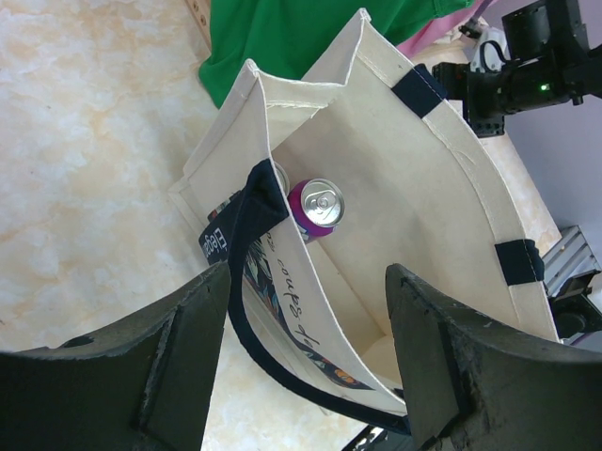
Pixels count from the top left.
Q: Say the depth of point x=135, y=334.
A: Approximately 3.1 inches.
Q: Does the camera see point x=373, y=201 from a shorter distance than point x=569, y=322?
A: Yes.
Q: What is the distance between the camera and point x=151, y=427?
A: Approximately 3.0 inches.
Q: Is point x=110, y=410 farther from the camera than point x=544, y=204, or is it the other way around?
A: Point x=544, y=204.
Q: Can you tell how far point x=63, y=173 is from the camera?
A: Approximately 15.3 inches.
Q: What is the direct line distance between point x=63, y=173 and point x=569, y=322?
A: Approximately 27.2 inches.
